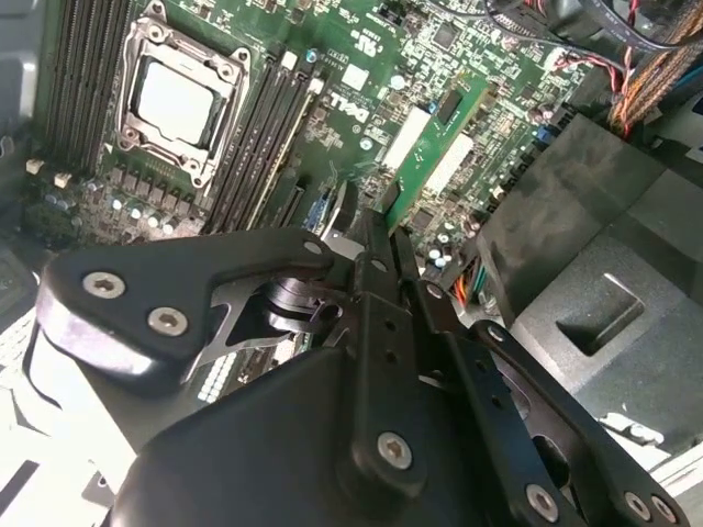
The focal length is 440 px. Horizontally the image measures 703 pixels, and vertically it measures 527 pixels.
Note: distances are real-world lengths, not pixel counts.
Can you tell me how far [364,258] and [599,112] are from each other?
18.9 centimetres

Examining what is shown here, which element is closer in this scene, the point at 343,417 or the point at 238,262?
the point at 343,417

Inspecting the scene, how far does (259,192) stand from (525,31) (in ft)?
0.641

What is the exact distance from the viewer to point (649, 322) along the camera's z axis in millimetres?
167

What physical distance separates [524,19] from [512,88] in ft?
0.123

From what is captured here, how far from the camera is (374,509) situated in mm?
62

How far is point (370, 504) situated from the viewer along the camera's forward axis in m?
0.061

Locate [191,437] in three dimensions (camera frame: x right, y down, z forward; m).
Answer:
(-0.022, 0.025, 0.061)

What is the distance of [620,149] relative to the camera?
0.196 metres

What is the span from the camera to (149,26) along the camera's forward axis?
0.260m

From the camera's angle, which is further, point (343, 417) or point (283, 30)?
point (283, 30)

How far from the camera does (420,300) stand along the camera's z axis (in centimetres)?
12.5

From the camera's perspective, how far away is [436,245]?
32.2 centimetres

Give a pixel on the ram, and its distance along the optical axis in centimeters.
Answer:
[434,144], 15.8 centimeters

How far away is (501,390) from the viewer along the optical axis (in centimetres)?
9.1

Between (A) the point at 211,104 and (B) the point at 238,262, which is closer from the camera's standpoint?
(B) the point at 238,262

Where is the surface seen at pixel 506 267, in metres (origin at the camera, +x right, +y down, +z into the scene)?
(0.085, 0.004, 0.236)
